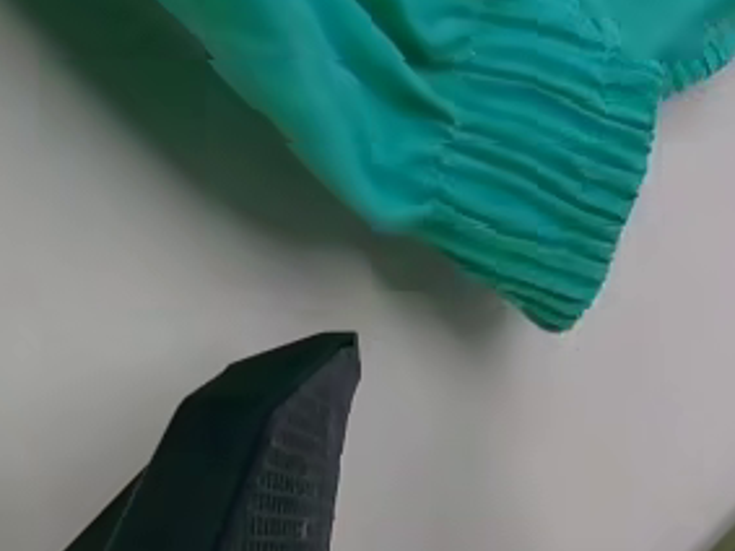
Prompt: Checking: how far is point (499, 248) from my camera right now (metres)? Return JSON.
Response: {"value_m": 0.129}

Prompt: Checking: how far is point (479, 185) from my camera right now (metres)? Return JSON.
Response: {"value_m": 0.127}

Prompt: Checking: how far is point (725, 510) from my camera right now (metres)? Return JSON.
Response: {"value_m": 0.198}

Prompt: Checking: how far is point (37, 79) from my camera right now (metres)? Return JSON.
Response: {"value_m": 0.107}

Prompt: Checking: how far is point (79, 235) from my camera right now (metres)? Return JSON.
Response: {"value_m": 0.107}

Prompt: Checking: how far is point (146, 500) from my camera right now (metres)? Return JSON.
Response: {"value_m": 0.071}

